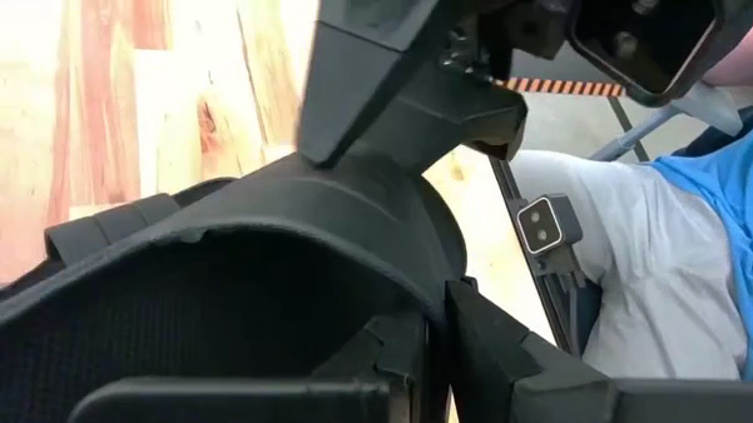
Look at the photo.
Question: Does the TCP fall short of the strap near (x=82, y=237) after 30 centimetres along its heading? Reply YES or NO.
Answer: NO.

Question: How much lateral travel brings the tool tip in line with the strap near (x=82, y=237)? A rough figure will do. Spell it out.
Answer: Nineteen centimetres left.

